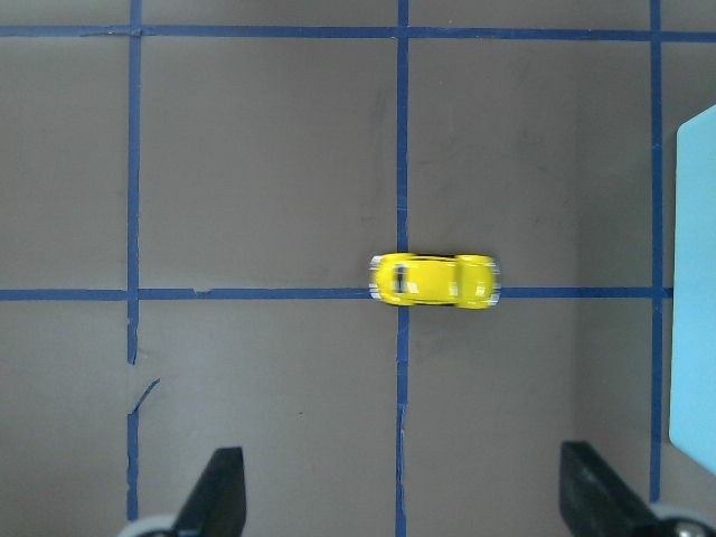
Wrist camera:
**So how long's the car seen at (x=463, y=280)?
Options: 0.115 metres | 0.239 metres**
0.115 metres

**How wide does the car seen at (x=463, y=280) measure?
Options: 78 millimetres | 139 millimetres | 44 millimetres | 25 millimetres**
44 millimetres

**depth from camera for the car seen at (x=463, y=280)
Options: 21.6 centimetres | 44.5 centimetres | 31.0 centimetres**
44.5 centimetres

